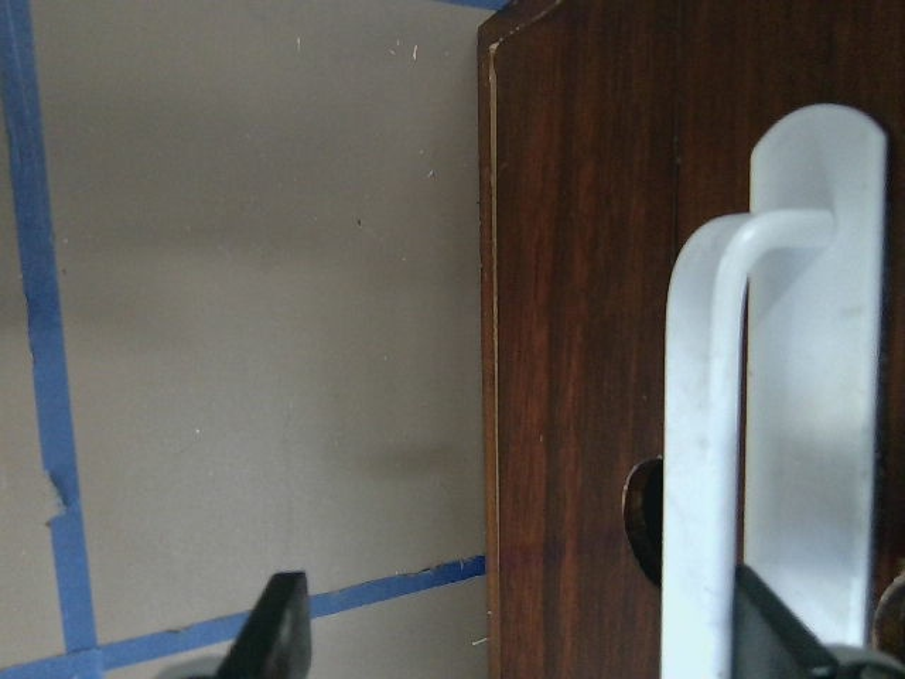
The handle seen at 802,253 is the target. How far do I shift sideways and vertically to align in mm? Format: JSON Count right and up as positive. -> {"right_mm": 60, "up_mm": 79}
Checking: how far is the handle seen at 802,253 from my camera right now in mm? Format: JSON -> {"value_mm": 135}
